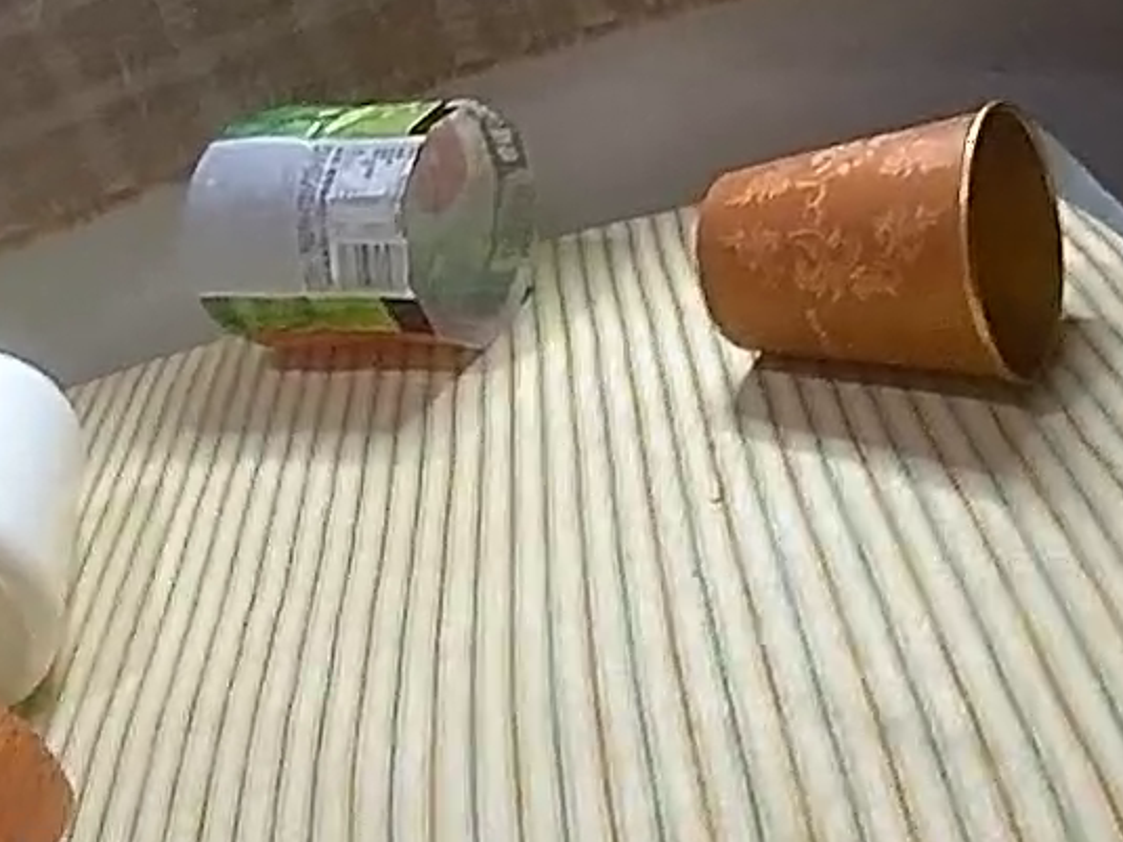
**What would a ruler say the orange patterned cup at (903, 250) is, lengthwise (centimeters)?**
10.2cm

